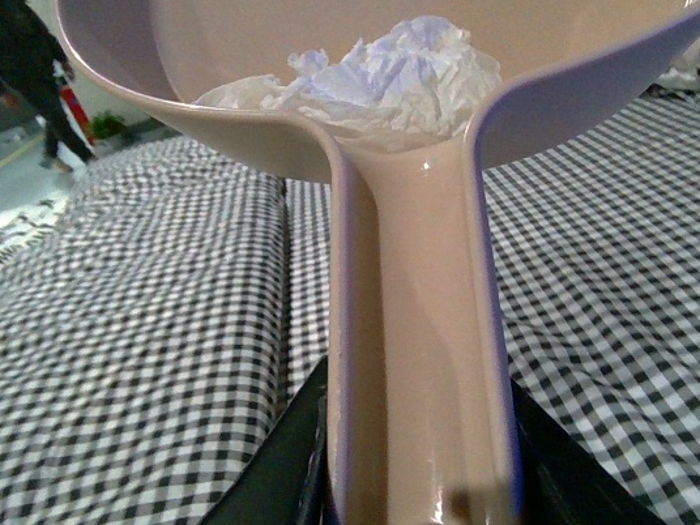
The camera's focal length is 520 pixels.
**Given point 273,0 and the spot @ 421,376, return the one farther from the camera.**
point 273,0

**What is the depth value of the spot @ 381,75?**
15.1 cm

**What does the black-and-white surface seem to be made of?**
Woven fabric

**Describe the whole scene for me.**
A glossy, pale pinkish piece with a wide top and a narrow stem fills the middle of the view, with crumpled whitish material resting in its top. Behind it is a wide surface covered in wrinkled black-and-white checked cloth. At the upper left, someone in dark clothes is on a pale floor near a plant.

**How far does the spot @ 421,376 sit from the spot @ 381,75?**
9.6 cm

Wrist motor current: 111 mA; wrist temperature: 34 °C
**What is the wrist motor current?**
111 mA

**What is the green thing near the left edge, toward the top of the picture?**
A leafy plant

